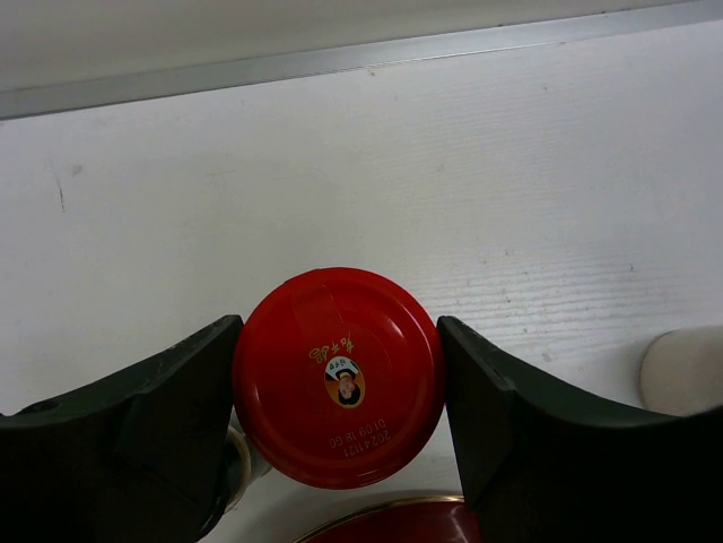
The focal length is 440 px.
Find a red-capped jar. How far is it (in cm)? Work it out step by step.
Location: (340, 368)
Edges: (338, 268), (338, 488)
Size in pixels = 488 − 268 = 220 px
Real size ≈ 6.5 cm
Depth = focal length × real size / size in pixels = 440 × 6.5 / 220 = 13.0 cm
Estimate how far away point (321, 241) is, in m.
0.281
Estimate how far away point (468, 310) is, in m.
0.267
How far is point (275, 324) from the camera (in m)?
0.136
